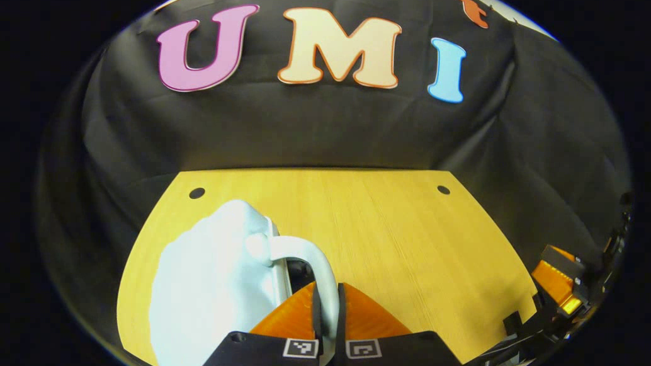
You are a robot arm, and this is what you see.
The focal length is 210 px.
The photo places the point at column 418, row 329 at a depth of 258 mm.
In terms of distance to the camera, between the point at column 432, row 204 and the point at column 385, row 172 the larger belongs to the point at column 385, row 172.
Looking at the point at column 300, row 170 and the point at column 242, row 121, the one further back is the point at column 300, row 170.
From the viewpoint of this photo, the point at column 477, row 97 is 569 mm away.
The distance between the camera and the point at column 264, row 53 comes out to 400 mm.
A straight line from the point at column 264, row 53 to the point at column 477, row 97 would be 777 mm long.
